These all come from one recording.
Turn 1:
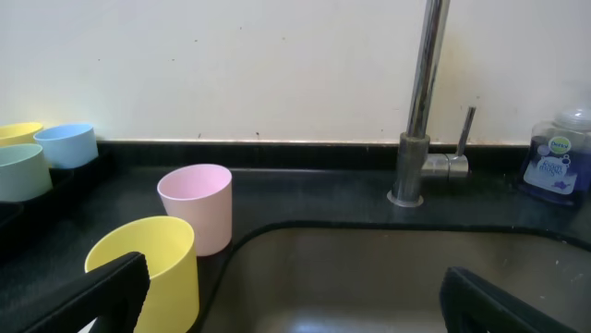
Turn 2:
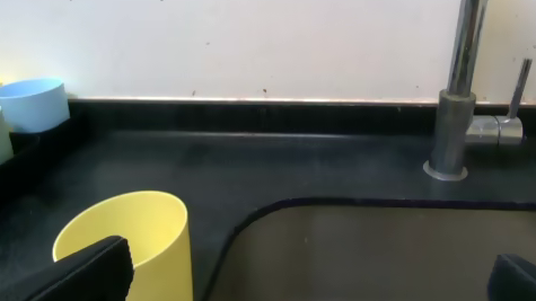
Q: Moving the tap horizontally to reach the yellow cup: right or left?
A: left
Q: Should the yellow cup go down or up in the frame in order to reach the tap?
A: up
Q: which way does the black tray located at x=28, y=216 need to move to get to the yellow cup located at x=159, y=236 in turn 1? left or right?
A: right
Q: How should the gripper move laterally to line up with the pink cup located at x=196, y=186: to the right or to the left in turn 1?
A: left
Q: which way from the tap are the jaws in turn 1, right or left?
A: left
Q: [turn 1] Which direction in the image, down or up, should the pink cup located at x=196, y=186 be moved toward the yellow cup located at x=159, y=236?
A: down
